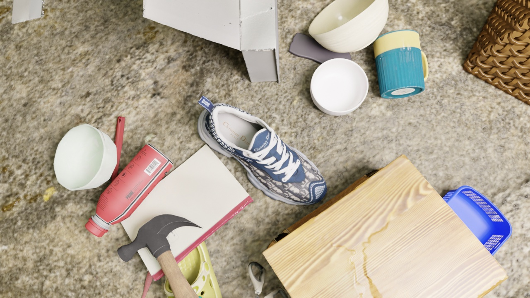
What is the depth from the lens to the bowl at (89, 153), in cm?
67.9
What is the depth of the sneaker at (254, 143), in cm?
65.1
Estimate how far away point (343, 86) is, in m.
0.685
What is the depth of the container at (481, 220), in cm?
66.9
